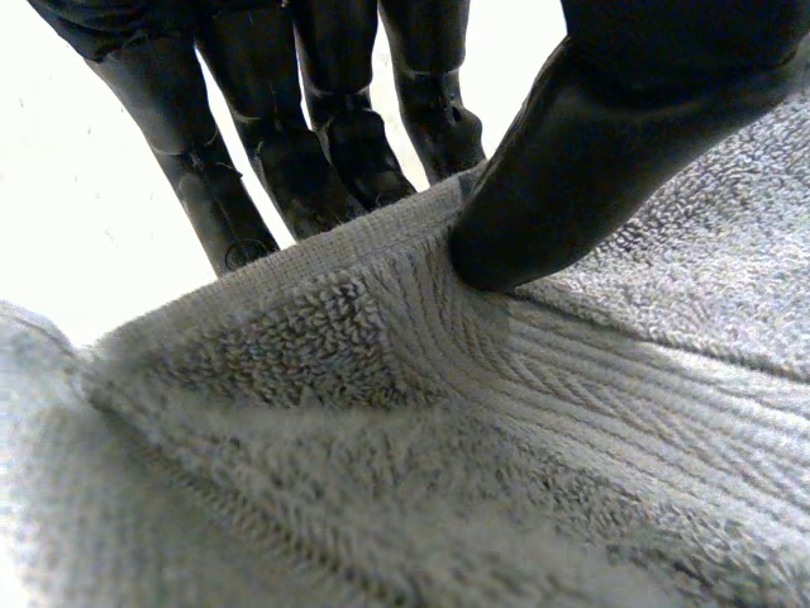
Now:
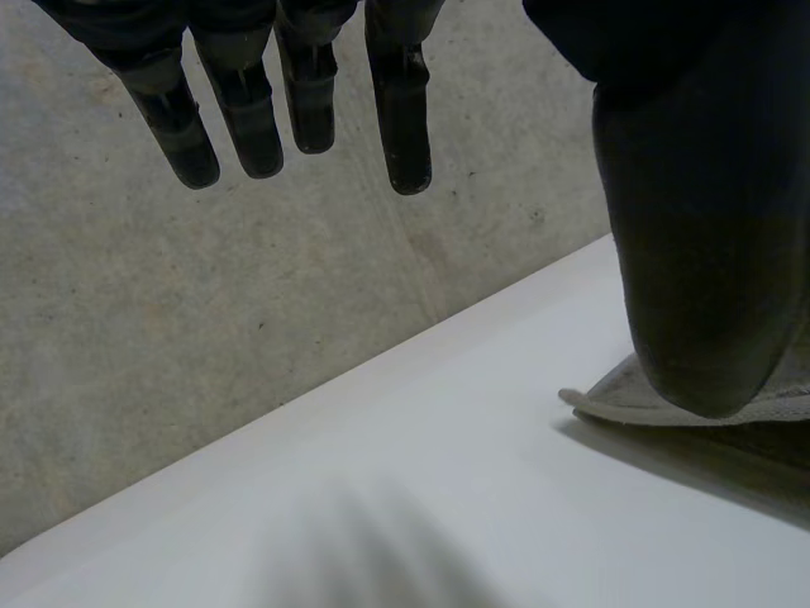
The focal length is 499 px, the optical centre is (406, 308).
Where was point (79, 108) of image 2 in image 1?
out of view
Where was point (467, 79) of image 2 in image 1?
out of view
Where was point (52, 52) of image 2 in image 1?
out of view
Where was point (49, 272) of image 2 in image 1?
out of view
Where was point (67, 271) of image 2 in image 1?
out of view
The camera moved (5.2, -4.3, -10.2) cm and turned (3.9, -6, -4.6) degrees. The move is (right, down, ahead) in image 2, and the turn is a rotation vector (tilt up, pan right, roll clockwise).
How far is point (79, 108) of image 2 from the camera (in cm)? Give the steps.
Same point in image 1: out of view, so can't triangulate
Depth ≈ 51.8 cm
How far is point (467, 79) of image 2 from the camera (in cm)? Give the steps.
Same point in image 1: out of view, so can't triangulate
Depth ≈ 68.6 cm
